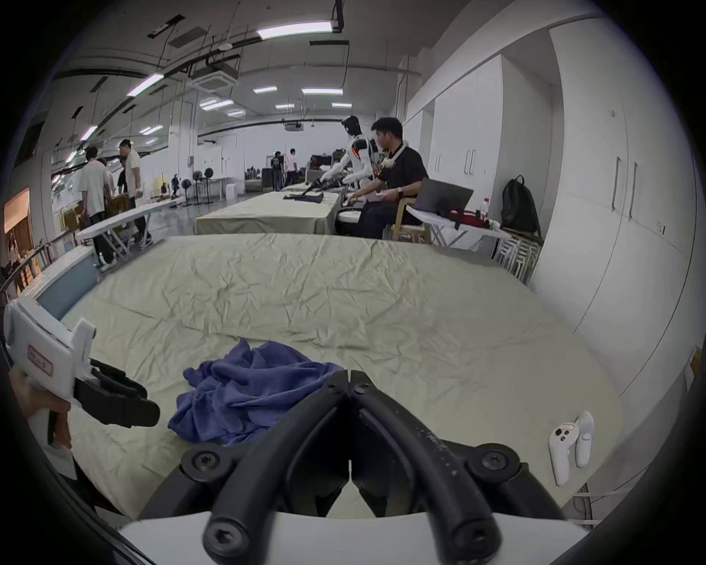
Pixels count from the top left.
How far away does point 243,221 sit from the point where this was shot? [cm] 138.7 cm.
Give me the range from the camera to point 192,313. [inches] 17.3 in.
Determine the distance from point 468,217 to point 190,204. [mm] 7597 mm.
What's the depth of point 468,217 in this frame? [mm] 976 mm.
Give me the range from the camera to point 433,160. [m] 2.605 m.
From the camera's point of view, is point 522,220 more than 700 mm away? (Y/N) Y.
